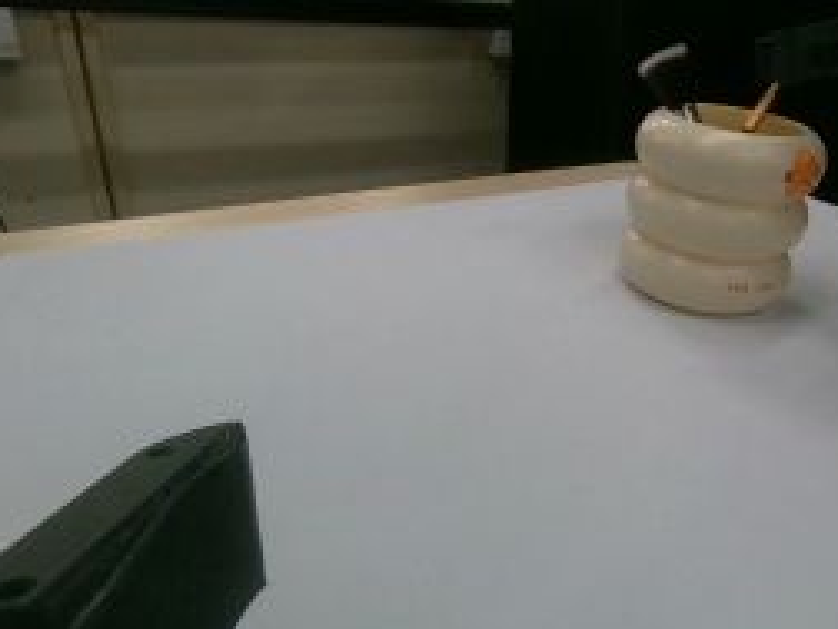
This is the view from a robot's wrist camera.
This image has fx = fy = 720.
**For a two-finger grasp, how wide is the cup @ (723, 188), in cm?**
About 9.5 centimeters

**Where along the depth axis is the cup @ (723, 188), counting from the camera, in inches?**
About 14.4 inches

